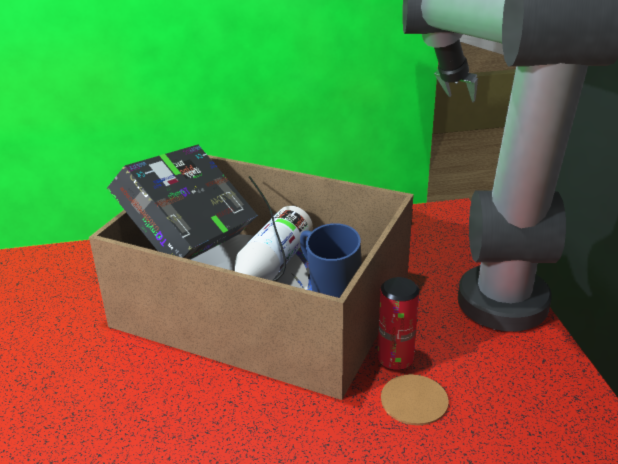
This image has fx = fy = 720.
The image puts the mug @ (x=331, y=247) at a depth of 1123 millimeters.
The spot at (x=89, y=271) and the box @ (x=181, y=202) are 294 millimeters apart.
The real-world distance between the coaster @ (x=414, y=400) and the mug @ (x=331, y=247) is approximately 269 millimeters.
The depth of the spot at (x=162, y=206) is 1047 millimeters.
The range from the camera to the can @ (x=397, y=323) is 996 millimeters.
The depth of the coaster @ (x=414, y=400) is 992 millimeters.
From the spot at (x=162, y=206) to the can @ (x=397, y=323) it is 377 millimeters.
